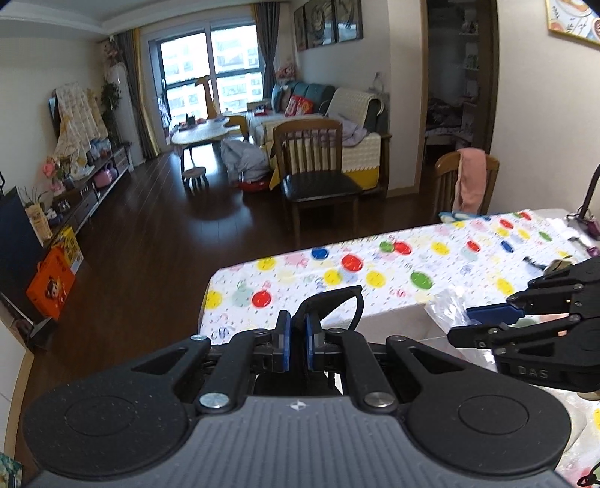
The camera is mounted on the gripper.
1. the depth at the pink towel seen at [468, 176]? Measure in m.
1.050 m
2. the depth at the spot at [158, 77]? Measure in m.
3.592 m
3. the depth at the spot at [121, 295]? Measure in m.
1.548 m
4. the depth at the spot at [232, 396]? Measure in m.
0.061 m
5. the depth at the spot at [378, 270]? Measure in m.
0.535 m
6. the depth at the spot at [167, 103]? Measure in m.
3.948 m
